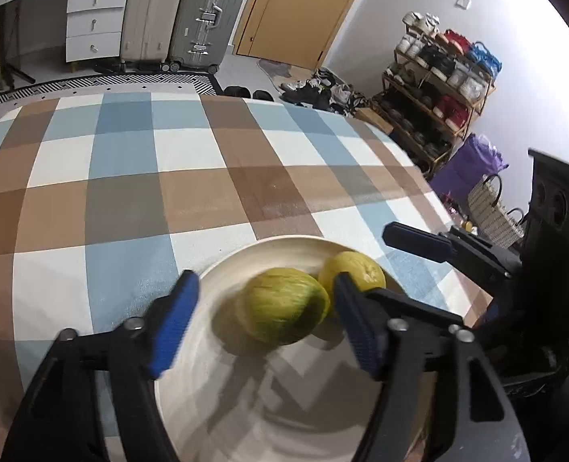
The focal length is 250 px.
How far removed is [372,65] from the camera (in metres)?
1.686

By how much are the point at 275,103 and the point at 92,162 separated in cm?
27.0

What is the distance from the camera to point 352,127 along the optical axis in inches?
15.77

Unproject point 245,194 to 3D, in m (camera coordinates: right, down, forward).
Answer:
(-0.034, -0.032, 0.214)

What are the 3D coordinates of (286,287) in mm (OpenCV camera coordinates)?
(1, 29, 126)

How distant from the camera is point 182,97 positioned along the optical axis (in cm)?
26.2

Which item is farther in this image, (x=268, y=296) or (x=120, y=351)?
(x=268, y=296)

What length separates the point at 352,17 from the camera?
5.356 feet

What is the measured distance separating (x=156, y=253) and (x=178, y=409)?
0.103 m

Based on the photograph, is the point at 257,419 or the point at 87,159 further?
the point at 87,159

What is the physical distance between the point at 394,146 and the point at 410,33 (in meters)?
1.436

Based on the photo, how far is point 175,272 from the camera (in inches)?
5.96

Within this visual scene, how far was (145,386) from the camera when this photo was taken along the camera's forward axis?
0.050 m

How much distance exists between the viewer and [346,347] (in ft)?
0.540

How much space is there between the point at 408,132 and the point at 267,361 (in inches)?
63.16

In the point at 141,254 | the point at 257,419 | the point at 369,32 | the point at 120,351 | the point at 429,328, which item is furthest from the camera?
the point at 369,32

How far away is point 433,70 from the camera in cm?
102.0

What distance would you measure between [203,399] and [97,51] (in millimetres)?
1603

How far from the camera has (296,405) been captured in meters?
0.128

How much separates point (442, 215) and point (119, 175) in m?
0.457

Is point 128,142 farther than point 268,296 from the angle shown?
Yes

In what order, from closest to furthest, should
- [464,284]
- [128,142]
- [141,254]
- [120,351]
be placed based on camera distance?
[120,351] < [141,254] < [128,142] < [464,284]

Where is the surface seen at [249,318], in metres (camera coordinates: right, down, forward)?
(-0.018, 0.047, 0.125)
